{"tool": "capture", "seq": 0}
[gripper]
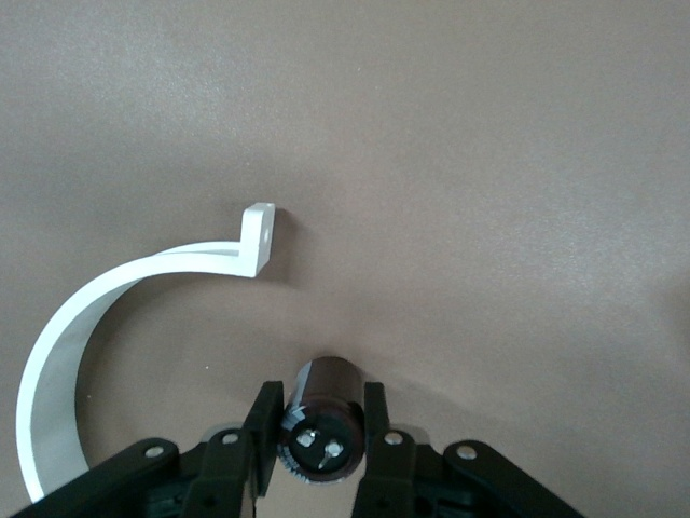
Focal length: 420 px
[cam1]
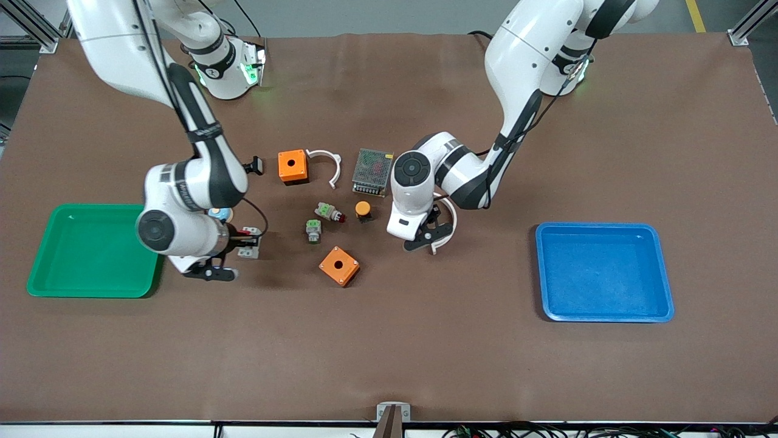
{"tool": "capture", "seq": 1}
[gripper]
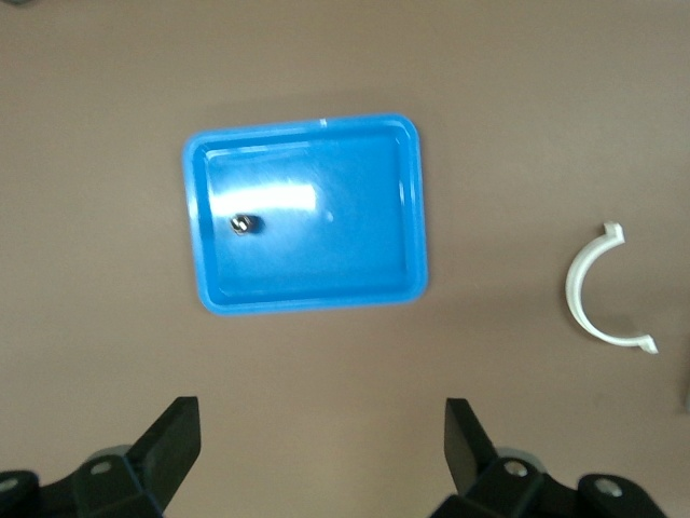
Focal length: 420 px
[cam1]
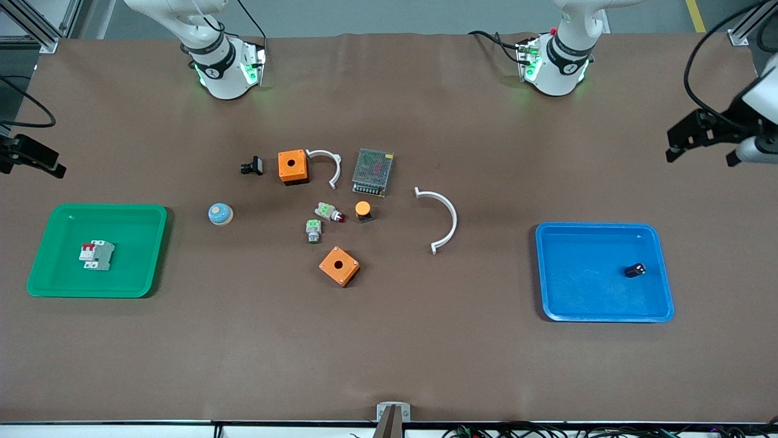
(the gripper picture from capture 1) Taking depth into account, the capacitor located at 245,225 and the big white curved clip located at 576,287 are 0.477 m apart.
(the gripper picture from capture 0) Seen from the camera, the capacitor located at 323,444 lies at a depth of 0.133 m.
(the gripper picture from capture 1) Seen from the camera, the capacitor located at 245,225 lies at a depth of 0.571 m.
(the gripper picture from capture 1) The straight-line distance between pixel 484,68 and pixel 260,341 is 0.519 m.
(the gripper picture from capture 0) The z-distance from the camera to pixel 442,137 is 0.164 m.
